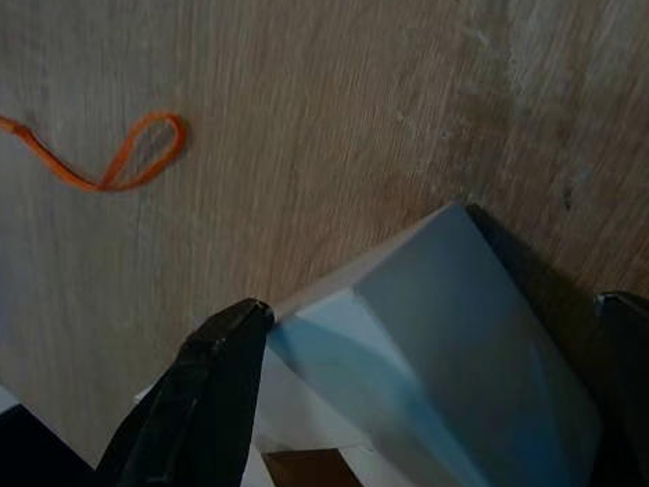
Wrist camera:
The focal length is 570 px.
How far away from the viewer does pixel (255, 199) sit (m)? 0.197 m
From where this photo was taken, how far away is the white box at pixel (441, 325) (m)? 0.106 m
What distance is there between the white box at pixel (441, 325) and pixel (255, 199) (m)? 0.106 m
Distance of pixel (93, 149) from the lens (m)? 0.248 m
